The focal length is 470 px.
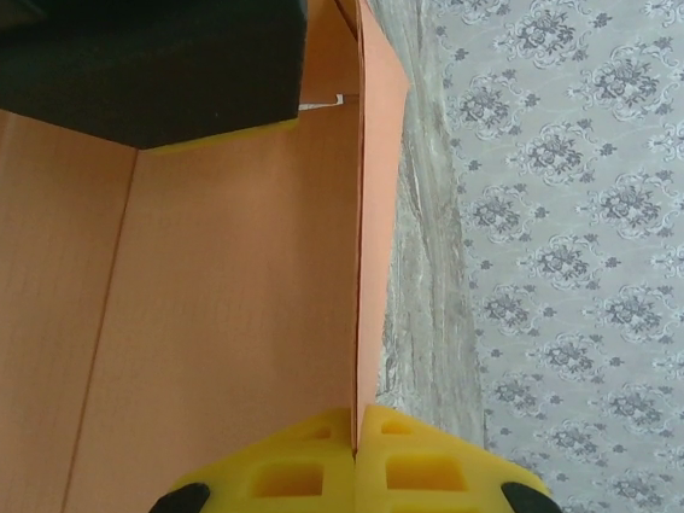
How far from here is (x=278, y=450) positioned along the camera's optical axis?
0.242ft

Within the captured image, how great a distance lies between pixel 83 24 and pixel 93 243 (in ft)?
0.349

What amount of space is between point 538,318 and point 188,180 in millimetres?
479

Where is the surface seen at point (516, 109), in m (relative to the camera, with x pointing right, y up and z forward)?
(0.178, 0.150, 0.474)

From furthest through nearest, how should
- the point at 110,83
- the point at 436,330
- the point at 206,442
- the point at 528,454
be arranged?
the point at 528,454, the point at 436,330, the point at 206,442, the point at 110,83

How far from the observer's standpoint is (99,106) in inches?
3.20

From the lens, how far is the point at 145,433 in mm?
152

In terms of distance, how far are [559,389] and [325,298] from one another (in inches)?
19.83

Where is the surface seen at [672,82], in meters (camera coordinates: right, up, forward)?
(0.293, 0.154, 0.407)

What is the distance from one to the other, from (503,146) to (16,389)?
469 mm

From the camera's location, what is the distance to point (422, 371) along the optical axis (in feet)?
1.349

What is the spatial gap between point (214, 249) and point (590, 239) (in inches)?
17.49

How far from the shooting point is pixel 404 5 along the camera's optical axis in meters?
0.396

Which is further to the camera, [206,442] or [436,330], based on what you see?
[436,330]

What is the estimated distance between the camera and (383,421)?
0.083m

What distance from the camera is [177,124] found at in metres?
0.093

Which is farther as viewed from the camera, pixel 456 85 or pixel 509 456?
pixel 509 456

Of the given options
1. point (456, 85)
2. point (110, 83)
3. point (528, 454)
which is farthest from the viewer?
point (528, 454)

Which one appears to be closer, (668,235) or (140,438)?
(140,438)

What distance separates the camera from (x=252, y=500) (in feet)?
0.201

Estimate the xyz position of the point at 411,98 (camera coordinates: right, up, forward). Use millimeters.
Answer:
(60, 137, 404)

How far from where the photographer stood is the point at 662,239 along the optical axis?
452 mm

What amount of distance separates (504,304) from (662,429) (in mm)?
215
